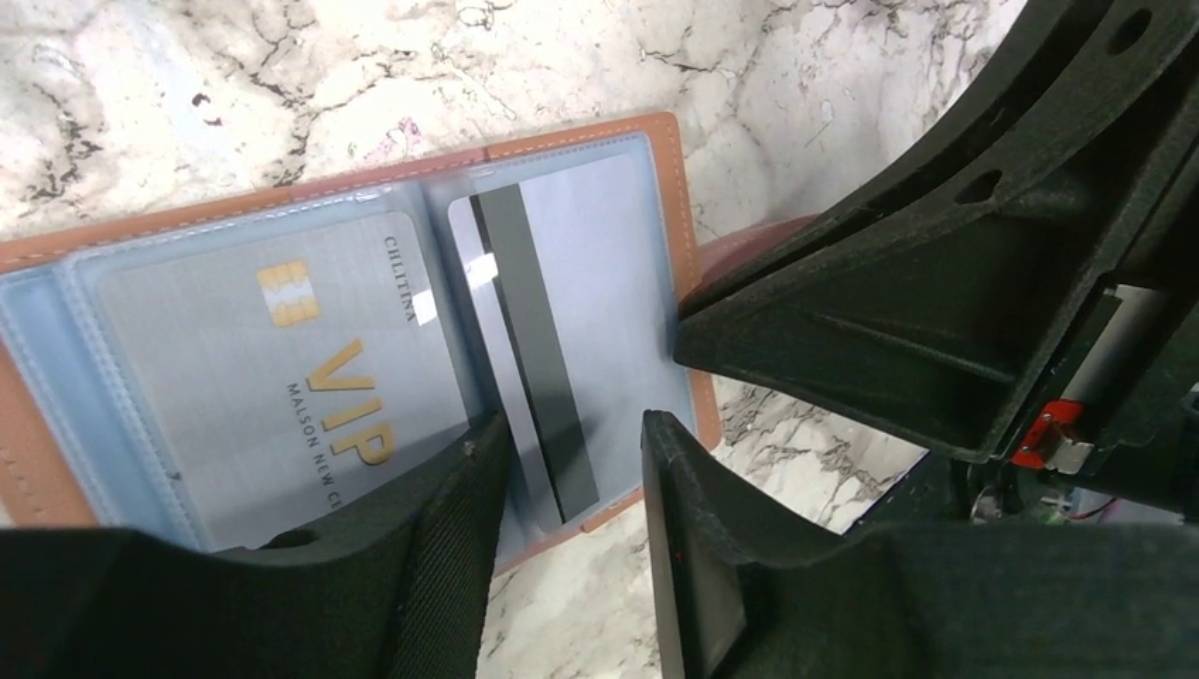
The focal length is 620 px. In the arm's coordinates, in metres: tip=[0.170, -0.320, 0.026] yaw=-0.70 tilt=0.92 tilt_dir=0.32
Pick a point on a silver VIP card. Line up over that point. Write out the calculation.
Silver VIP card: at (276, 338)
Where the gripper would land: (555, 415)
Offset right in the picture: about -0.062 m
Offset up in the picture: about 0.025 m
Picture right, in the arm's axes = (cos(yaw), sin(yaw)) = (cos(-0.70), sin(-0.70)) = (0.765, -0.644)
Picture up, in the arm's axes = (-sin(yaw), cos(yaw)) = (0.644, 0.765)
Move = offset right * picture right + offset up * picture up = -0.062 * (0.765, -0.644) + 0.025 * (0.644, 0.765) = (-0.031, 0.059) m
New position = tip + move = (0.170, -0.320) + (-0.031, 0.059) = (0.139, -0.261) m
Distance to move = sqrt((-0.031)^2 + 0.059^2) = 0.067 m
Lined up to begin with (within 0.02 m)? 0.067 >= 0.02, so no
